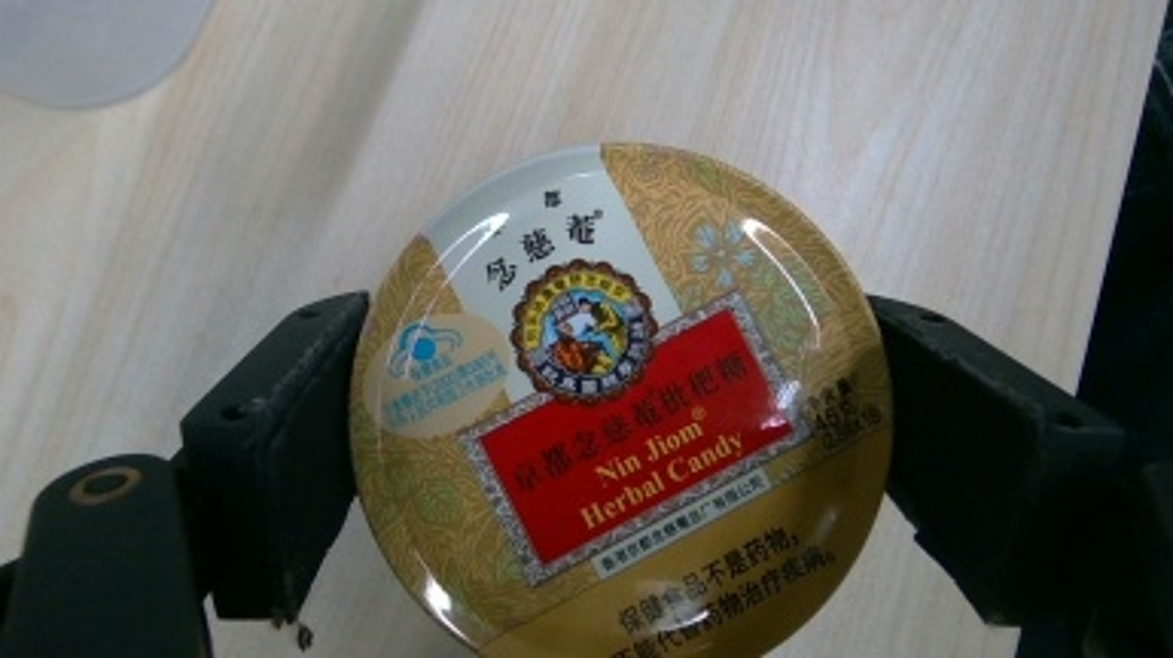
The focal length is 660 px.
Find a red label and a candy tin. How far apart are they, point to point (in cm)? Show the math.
Red label: pixel (592, 464), depth ≈ 8.0 cm
Candy tin: pixel (620, 415), depth ≈ 8.1 cm
Offset across the image ≈ 0.7 cm
Depth offset = 8.1 − 8.0 = 0.1 cm
Total distance = √(offset across the image² + depth offset²) = √(0.7² + 0.1²) = 0.7 cm
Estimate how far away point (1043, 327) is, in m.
0.16
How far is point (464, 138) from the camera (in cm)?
15.5
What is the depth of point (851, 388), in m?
0.08
